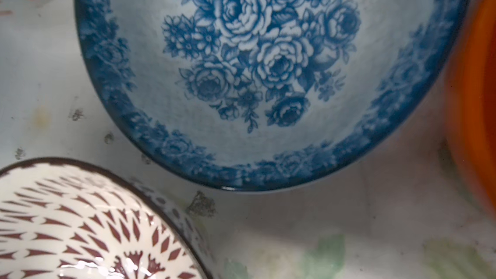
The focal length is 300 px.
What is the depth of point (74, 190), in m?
0.111
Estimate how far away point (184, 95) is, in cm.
12.4
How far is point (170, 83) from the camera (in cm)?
12.2
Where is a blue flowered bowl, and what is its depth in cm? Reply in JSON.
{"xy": [271, 5], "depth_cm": 12.6}
